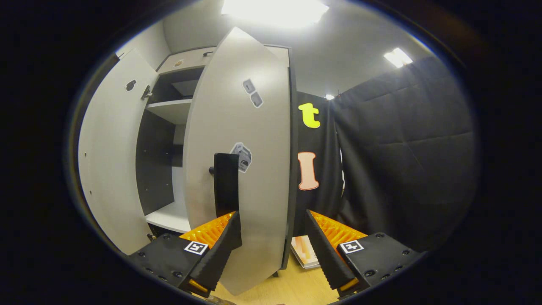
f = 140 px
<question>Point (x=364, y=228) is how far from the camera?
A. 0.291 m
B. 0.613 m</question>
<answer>B</answer>
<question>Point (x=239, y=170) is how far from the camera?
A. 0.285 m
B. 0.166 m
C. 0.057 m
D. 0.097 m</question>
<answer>A</answer>
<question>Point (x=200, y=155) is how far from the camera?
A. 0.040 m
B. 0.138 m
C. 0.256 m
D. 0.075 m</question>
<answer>C</answer>
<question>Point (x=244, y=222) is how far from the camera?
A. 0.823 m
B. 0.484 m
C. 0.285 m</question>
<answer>C</answer>
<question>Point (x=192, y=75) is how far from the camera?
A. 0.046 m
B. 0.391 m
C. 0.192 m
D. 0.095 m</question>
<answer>B</answer>
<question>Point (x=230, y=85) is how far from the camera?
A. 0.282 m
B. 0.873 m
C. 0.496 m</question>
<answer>A</answer>
